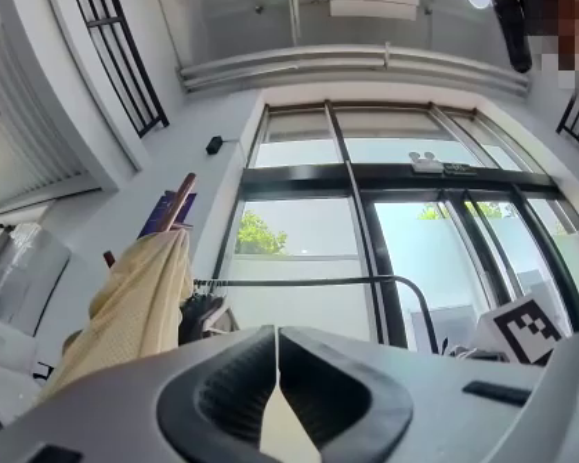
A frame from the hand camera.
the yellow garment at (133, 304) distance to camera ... 11.5 in
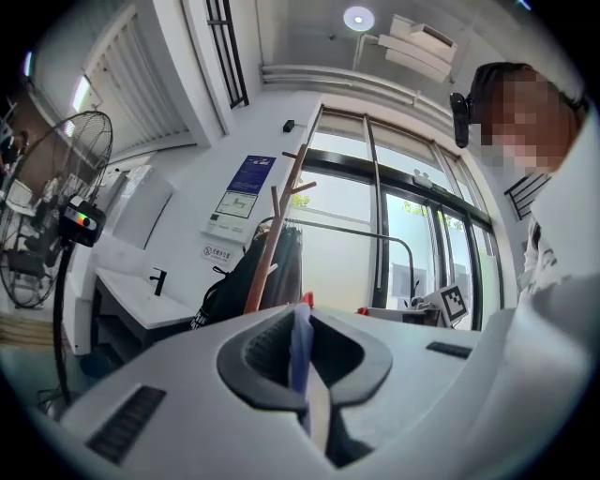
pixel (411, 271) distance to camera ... 29.7 in
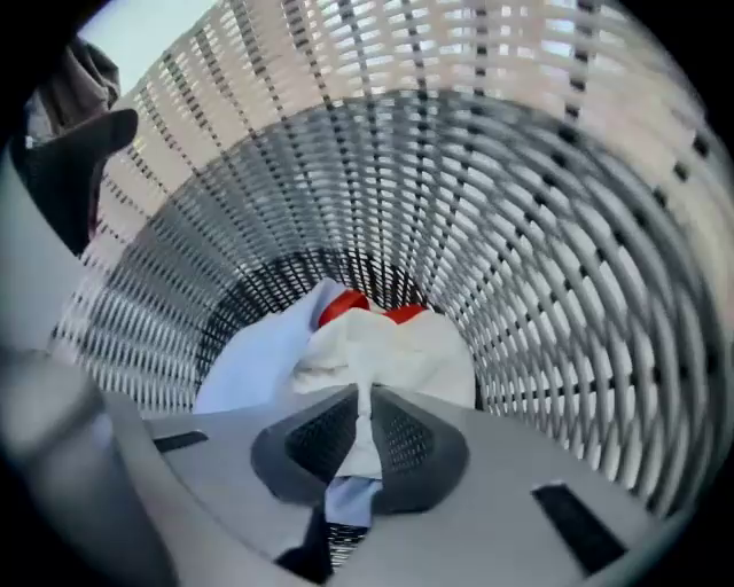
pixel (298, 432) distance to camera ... 2.3 in
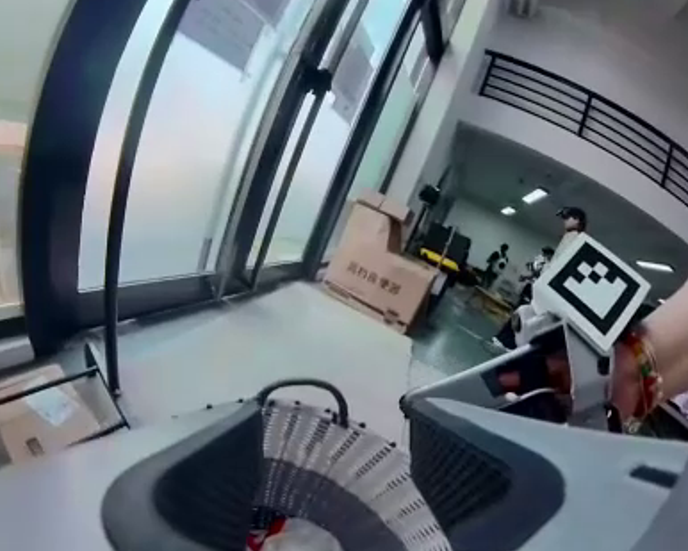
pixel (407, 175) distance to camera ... 101.1 in
